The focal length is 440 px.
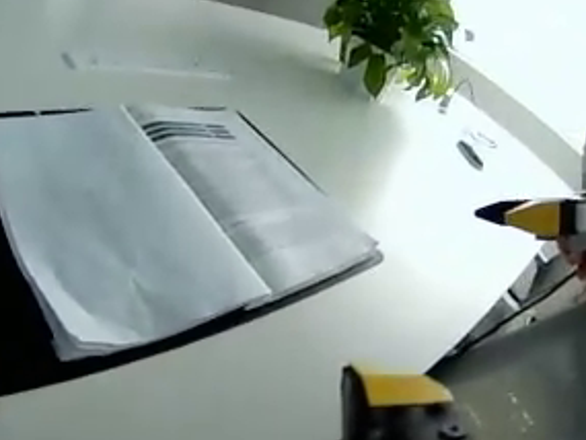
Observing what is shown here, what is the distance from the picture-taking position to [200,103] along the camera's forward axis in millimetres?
612

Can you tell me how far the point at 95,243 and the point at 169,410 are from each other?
0.490 ft

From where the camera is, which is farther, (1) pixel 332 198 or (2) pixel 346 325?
(1) pixel 332 198

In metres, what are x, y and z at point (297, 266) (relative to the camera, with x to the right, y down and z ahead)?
(0.005, 0.043, 0.407)

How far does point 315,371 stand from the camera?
0.34 m

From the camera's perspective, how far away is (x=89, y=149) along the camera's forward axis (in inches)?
15.84

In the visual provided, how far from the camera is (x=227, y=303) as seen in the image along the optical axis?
339 mm

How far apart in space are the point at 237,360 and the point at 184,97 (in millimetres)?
423

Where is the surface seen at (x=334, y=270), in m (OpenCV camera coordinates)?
(0.042, 0.050, 0.432)

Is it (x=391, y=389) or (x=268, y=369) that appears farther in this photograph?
(x=268, y=369)

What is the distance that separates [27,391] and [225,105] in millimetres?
517

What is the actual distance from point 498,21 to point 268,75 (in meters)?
2.13

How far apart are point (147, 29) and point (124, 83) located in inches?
11.85

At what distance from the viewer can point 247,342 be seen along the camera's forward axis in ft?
1.09

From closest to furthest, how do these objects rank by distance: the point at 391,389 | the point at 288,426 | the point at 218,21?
the point at 391,389
the point at 288,426
the point at 218,21

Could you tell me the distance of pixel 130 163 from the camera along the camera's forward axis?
41.1 centimetres

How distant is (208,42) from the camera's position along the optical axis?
87.6 centimetres

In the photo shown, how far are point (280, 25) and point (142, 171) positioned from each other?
44.03 inches

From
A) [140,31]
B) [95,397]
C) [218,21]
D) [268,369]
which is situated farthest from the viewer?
[218,21]

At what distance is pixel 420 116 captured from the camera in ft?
3.88

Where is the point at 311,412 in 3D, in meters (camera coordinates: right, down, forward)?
(0.022, 0.145, 0.309)

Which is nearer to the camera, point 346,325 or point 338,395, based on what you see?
point 338,395

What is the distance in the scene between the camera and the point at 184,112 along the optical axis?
0.54 meters
